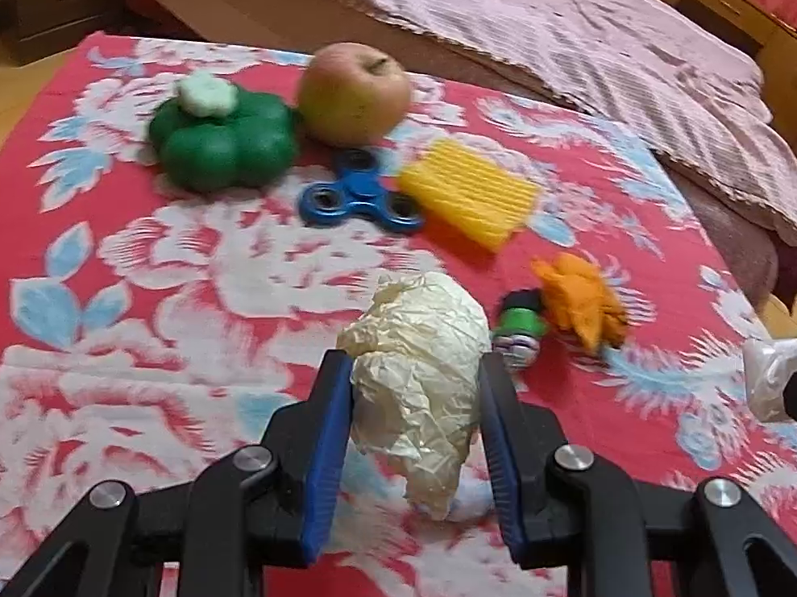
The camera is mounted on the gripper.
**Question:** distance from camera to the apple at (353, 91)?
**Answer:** About 28.0 cm.

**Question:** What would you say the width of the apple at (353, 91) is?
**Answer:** My estimate is 6.8 cm.

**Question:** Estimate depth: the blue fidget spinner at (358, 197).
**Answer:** It's about 28.0 cm away.

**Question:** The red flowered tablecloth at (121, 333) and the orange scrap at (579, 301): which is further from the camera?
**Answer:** Looks like the orange scrap.

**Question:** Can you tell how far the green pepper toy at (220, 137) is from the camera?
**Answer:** Depth: 25.3 cm.

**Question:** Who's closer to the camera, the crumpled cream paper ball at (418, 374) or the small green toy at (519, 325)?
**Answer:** Looks like the crumpled cream paper ball.

